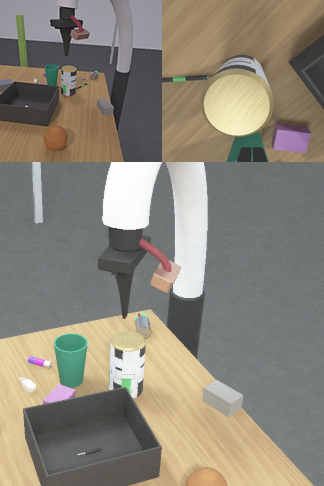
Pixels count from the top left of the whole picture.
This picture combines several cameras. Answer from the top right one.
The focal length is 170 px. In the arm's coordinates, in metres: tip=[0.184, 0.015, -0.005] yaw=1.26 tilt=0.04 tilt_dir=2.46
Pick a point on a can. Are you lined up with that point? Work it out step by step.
Can: pixel (237, 97)
Where the gripper would land: (251, 111)
Error right in the picture: about -0.013 m
Error up in the picture: about 0.013 m
Picture right, in the arm's axes = (cos(yaw), sin(yaw)) = (cos(1.26), sin(1.26)) = (0.306, 0.952)
Picture up, in the arm's axes = (-sin(yaw), cos(yaw)) = (-0.952, 0.306)
Move = error right * picture right + error up * picture up = -0.013 * (0.306, 0.952) + 0.013 * (-0.952, 0.306) = (-0.016, -0.008) m
Target = tip + move = (0.184, 0.015) + (-0.016, -0.008) = (0.168, 0.007) m
Distance to move = sqrt((-0.016)^2 + (-0.008)^2) = 0.018 m
Lined up (within 0.02 m)? 0.018 < 0.02, so yes
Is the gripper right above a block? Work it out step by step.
Block: pixel (290, 138)
Where the gripper would land: (251, 111)
Error right in the picture: about 0.065 m
Error up in the picture: about -0.094 m
Picture right, in the arm's axes = (cos(yaw), sin(yaw)) = (cos(1.26), sin(1.26)) = (0.306, 0.952)
Picture up, in the arm's axes = (-sin(yaw), cos(yaw)) = (-0.952, 0.306)
Move = error right * picture right + error up * picture up = 0.065 * (0.306, 0.952) + (-0.094) * (-0.952, 0.306) = (0.109, 0.033) m
Target = tip + move = (0.184, 0.015) + (0.109, 0.033) = (0.293, 0.048) m
Distance to move = sqrt(0.109^2 + 0.033^2) = 0.114 m
Lined up (within 0.02 m)? 0.114 >= 0.02, so no
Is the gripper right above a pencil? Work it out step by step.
Pencil: pixel (180, 78)
Where the gripper would land: (251, 111)
Error right in the picture: about -0.109 m
Error up in the picture: about 0.002 m
Picture right, in the arm's axes = (cos(yaw), sin(yaw)) = (cos(1.26), sin(1.26)) = (0.306, 0.952)
Picture up, in the arm's axes = (-sin(yaw), cos(yaw)) = (-0.952, 0.306)
Move = error right * picture right + error up * picture up = -0.109 * (0.306, 0.952) + 0.002 * (-0.952, 0.306) = (-0.035, -0.103) m
Target = tip + move = (0.184, 0.015) + (-0.035, -0.103) = (0.149, -0.088) m
Distance to move = sqrt((-0.035)^2 + (-0.103)^2) = 0.109 m
Lined up (within 0.02 m)? 0.109 >= 0.02, so no
